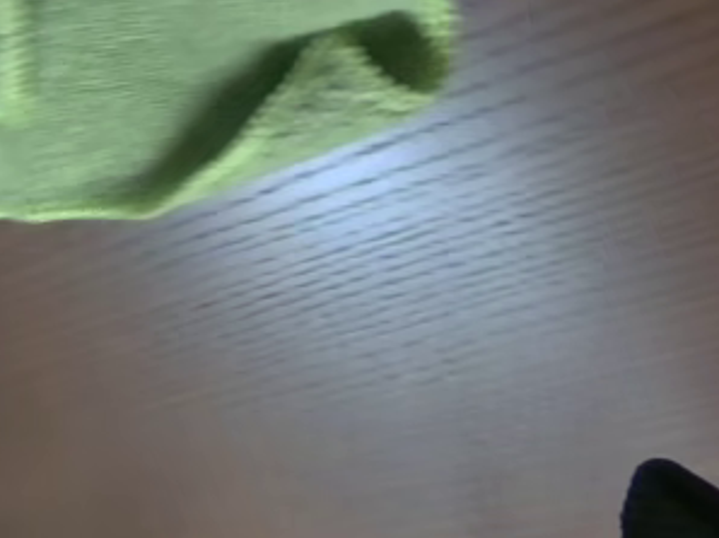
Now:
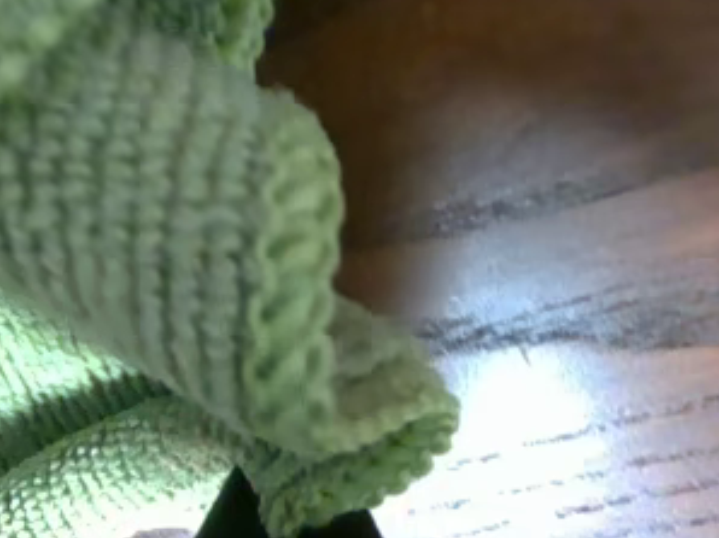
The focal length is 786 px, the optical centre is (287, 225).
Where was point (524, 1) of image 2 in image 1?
out of view
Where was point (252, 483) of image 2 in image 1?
on the gripper
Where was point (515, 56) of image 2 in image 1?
out of view
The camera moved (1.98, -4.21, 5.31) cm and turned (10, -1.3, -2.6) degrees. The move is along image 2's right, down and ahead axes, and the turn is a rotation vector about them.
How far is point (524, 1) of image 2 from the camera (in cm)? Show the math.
In image 1: out of view, so can't triangulate
Depth by eye ≈ 6.5 cm
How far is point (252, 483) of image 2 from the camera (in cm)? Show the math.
In image 1: it moves with the camera, so can't triangulate
Depth by eye ≈ 7.8 cm
